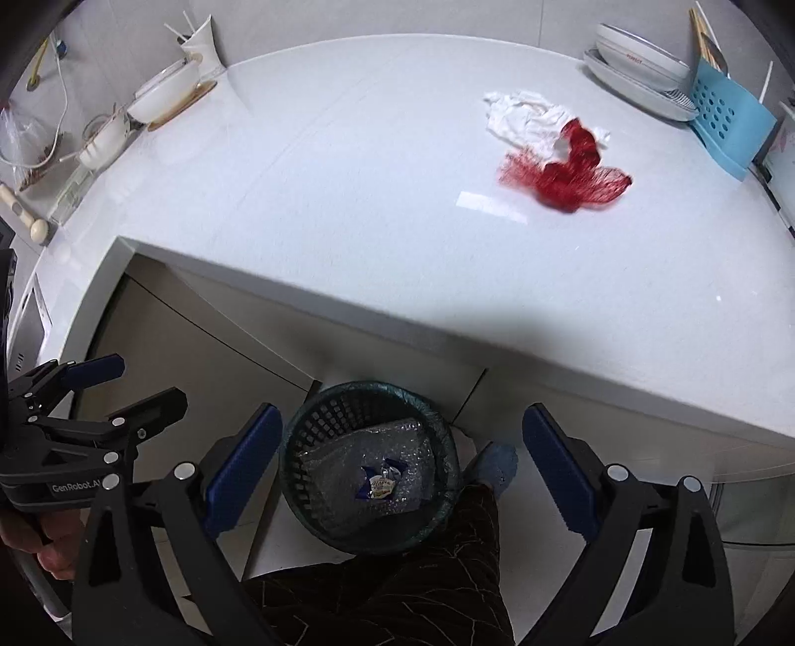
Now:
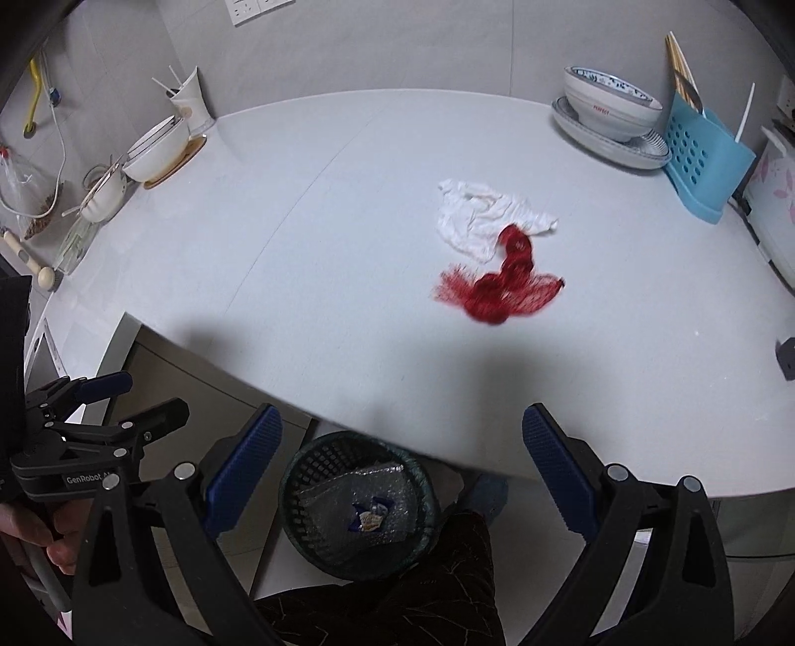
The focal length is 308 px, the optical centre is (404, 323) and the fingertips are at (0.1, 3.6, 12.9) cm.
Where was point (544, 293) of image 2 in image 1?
[614, 187]
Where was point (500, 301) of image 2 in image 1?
[570, 188]
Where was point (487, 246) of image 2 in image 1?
[545, 145]
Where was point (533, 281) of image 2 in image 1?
[600, 175]
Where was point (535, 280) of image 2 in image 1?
[602, 173]
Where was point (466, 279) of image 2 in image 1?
[533, 163]
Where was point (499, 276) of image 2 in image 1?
[566, 165]
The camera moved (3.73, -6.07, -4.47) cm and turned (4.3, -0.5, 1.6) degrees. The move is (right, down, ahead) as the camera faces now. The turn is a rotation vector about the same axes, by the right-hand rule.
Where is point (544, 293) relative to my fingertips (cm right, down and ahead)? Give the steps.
Same point in image 1: (614, 187)
Lens distortion: too large to triangulate
Depth ≈ 20.2 cm
Right of the camera ≈ 10.0 cm
Down from the camera ≈ -2.1 cm
From the fingertips = (right, down, depth) − fingertips = (10.0, -2.1, 20.2) − (0.1, 3.6, 12.9) = (9.9, -5.7, 7.3) cm
Between the fingers? no
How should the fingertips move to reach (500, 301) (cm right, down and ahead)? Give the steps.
Same point in image 1: (570, 188)
Lens distortion: too large to triangulate
Depth ≈ 20.6 cm
Right of the camera ≈ 6.6 cm
Down from the camera ≈ -1.5 cm
From the fingertips = (right, down, depth) − fingertips = (6.6, -1.5, 20.6) − (0.1, 3.6, 12.9) = (6.5, -5.1, 7.7) cm
Between the fingers? no
